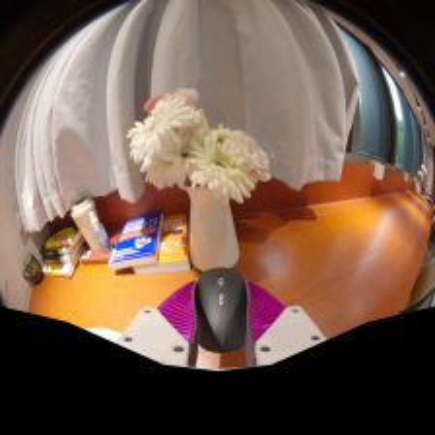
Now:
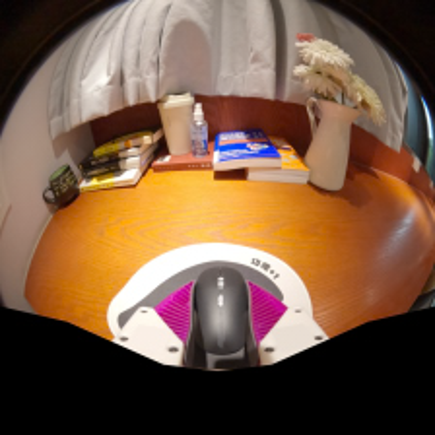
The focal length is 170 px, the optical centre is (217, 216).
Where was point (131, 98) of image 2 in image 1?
[49, 214]
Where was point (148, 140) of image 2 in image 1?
[71, 242]
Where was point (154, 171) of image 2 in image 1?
[82, 264]
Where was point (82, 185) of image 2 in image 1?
[44, 270]
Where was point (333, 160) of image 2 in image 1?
[207, 246]
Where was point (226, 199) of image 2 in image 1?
[117, 294]
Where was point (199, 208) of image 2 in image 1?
[101, 302]
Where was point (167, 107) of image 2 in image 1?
[75, 217]
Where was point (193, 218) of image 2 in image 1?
[97, 309]
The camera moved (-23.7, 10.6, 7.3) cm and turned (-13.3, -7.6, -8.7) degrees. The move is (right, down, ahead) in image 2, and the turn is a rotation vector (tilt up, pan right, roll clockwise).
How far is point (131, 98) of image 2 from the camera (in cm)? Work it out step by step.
Match in image 1: (49, 214)
Lens distortion: too large to triangulate
Depth ≈ 25.4 cm
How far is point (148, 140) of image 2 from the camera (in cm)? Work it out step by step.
Match in image 1: (71, 242)
Lens distortion: too large to triangulate
Depth ≈ 36.1 cm
